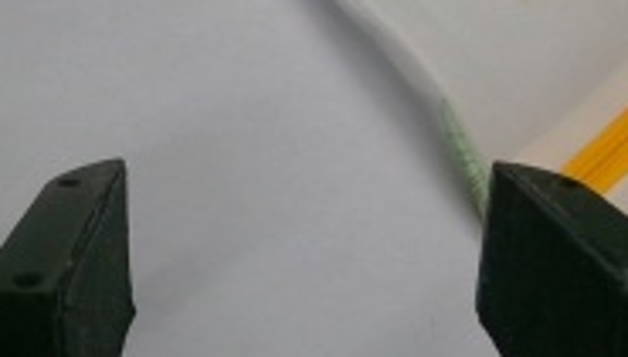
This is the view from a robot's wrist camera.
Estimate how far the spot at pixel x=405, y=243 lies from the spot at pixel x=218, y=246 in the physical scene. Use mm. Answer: Roughly 45 mm in a straight line.
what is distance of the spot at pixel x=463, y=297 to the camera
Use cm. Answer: The camera is 17.3 cm from the spot at pixel x=463, y=297.
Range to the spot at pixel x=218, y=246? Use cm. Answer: It's 15.3 cm away.
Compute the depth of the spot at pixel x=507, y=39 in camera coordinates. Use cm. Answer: Its depth is about 20.9 cm.
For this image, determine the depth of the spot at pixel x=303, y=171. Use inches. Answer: 6.6 in from the camera.
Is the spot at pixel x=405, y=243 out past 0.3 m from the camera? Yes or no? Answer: No.
